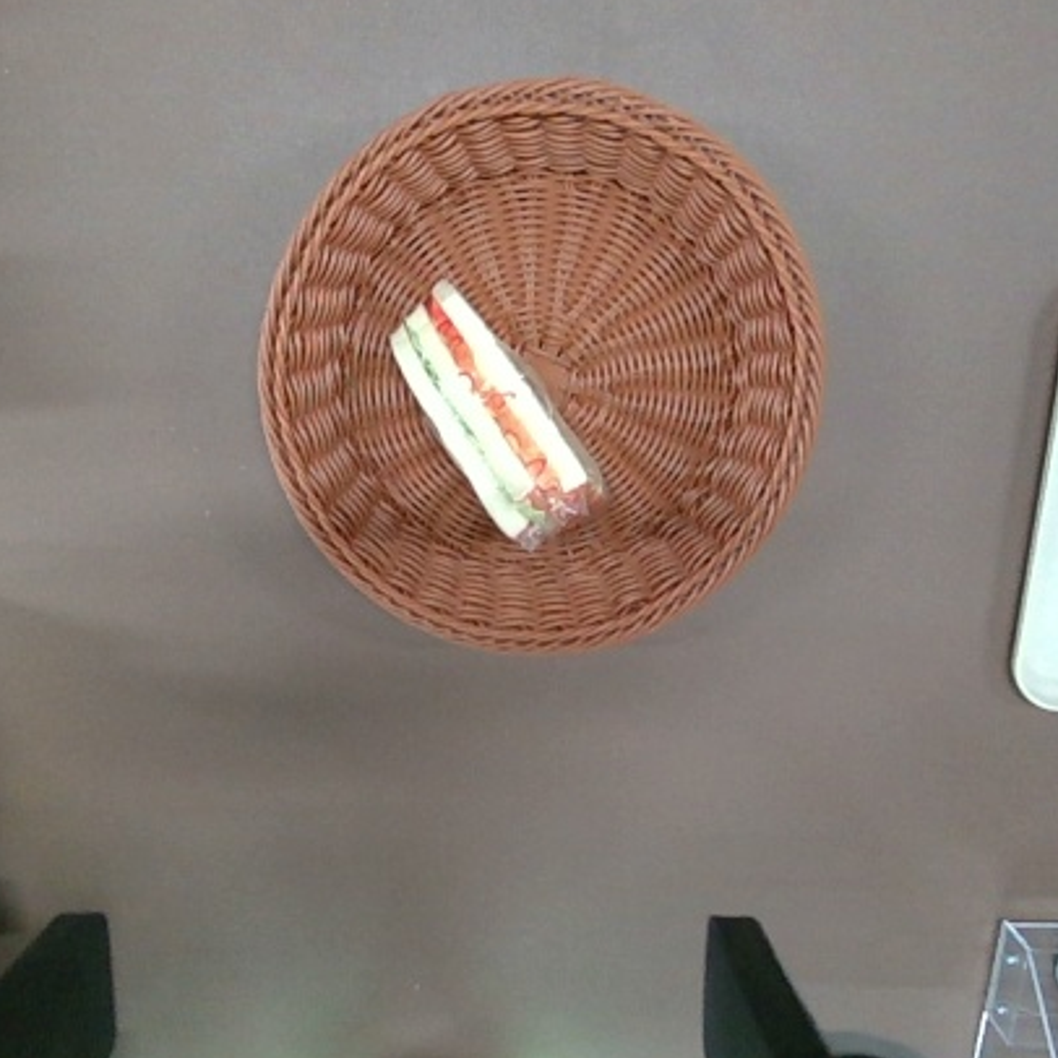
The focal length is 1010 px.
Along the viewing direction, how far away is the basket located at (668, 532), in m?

The basket located at (668, 532) sits 0.580 meters from the camera.

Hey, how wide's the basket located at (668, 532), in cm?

The estimated width of the basket located at (668, 532) is 28.9 centimeters.

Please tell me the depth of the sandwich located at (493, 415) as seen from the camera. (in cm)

Measured from the camera, the sandwich located at (493, 415) is 48.9 centimeters away.

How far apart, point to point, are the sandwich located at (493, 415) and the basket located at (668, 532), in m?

Measured in 3D, the distance from the sandwich located at (493, 415) to the basket located at (668, 532) is 0.145 meters.

